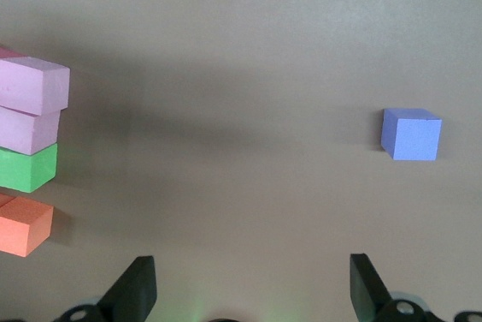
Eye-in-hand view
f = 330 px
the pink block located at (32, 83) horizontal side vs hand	Left
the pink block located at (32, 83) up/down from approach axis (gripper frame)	101 mm up
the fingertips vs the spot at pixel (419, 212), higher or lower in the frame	Lower
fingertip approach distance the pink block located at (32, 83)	289 mm
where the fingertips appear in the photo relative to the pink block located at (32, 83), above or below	Below
